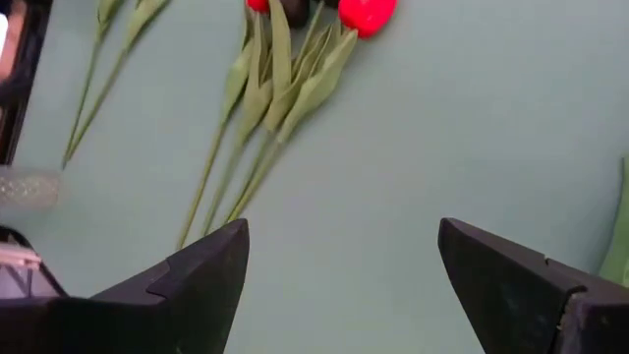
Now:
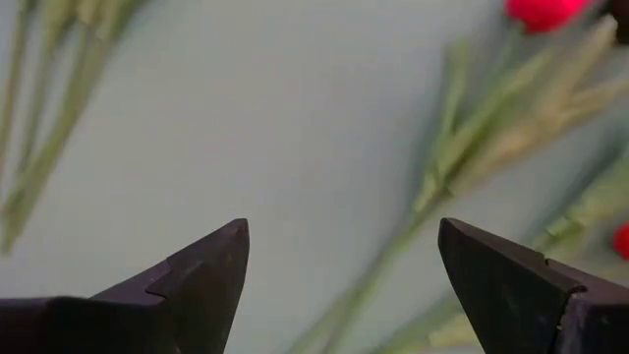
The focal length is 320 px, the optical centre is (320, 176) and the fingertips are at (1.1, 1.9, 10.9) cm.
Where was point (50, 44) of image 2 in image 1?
[239, 145]
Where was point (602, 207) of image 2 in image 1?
out of view
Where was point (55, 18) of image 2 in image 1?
[244, 129]
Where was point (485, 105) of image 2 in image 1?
out of view
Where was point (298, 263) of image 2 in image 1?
out of view
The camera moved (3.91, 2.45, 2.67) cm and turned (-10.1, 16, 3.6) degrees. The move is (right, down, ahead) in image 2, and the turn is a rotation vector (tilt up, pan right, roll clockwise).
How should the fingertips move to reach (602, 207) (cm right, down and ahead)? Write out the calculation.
Same point in image 1: out of view, so can't triangulate
Estimated depth ~ 17.0 cm
Right of the camera ~ 15.2 cm
Down from the camera ~ 1.7 cm
From the fingertips = (right, down, depth) - fingertips = (15.2, 1.7, 17.0) - (1.1, 1.9, 10.9) = (14.1, -0.2, 6.1) cm
Between the fingers? no
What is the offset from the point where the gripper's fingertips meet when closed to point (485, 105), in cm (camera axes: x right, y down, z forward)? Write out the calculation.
Same point in image 1: out of view, so can't triangulate
Estimated depth ~ 17.7 cm
Right of the camera = (x - centre x) * depth / focal length = (485 - 320) * 17.7 / 320 = 9.1 cm
Down from the camera = (y - centre y) * depth / focal length = (105 - 176) * 17.7 / 320 = -3.9 cm
From the fingertips = (right, down, depth) - fingertips = (9.1, -3.9, 17.7) - (1.1, 1.9, 10.9) = (8.0, -5.8, 6.8) cm
Between the fingers? no
